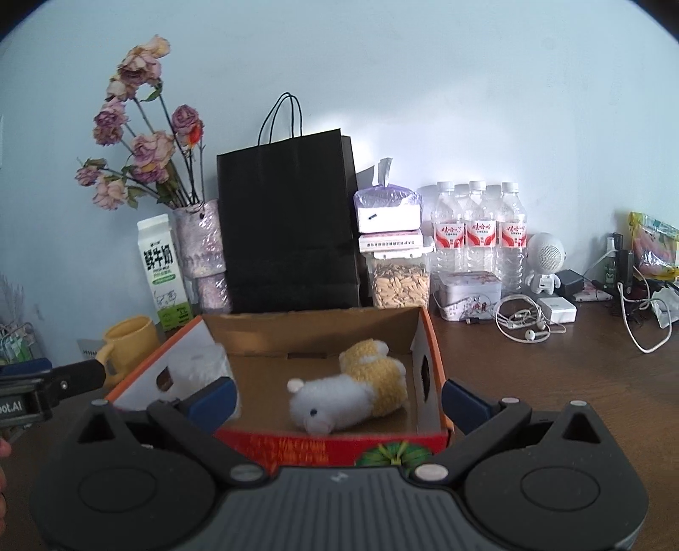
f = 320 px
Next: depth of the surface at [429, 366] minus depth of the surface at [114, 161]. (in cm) -36.5 centimeters
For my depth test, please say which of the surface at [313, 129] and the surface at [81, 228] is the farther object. The surface at [81, 228]
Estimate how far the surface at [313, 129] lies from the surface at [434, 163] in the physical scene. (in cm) 24.7 centimeters
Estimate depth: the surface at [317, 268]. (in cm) 54.9 centimeters
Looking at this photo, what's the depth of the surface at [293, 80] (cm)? 52.0 centimeters
